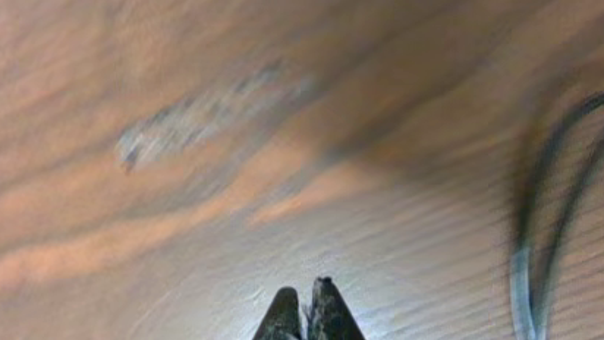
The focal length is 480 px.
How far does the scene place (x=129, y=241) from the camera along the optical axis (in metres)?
0.189

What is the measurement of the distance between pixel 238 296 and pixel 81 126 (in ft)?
0.308

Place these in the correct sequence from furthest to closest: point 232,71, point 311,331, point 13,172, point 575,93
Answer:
1. point 13,172
2. point 232,71
3. point 575,93
4. point 311,331

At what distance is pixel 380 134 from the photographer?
167mm

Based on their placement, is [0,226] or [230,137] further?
[0,226]

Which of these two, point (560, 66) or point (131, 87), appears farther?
point (131, 87)

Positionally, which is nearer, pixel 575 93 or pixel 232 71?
pixel 575 93

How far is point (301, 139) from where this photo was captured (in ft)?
0.570

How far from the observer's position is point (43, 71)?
196mm

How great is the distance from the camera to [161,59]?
0.184m

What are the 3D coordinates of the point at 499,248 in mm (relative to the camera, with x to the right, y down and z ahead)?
(66, 26, 160)

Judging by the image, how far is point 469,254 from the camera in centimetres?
16.2

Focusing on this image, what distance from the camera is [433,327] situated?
165 mm

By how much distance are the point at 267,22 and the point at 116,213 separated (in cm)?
9.6

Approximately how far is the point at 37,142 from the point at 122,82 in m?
0.047

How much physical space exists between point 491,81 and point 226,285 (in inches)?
4.71

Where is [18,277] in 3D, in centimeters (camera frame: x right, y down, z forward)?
(-12.1, 4.6, 20.1)

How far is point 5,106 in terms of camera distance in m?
0.200

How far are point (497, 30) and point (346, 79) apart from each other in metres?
0.052

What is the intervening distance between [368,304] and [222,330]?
2.25 inches

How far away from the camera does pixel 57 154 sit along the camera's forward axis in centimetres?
19.5

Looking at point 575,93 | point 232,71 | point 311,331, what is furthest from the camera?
point 232,71

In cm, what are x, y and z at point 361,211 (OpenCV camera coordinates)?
(2.1, 1.5, 17.0)
